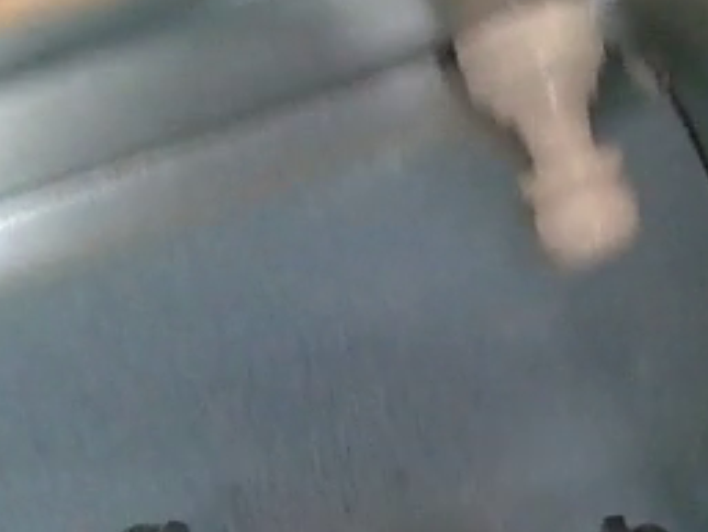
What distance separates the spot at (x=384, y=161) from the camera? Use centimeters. approx. 13.2 centimeters
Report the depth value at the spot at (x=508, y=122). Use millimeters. approx. 122 millimeters
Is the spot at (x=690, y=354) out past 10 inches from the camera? no
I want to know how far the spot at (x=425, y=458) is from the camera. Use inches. approx. 4.9 inches
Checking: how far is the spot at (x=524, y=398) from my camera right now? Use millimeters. approx. 127 millimeters
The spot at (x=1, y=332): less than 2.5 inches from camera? no
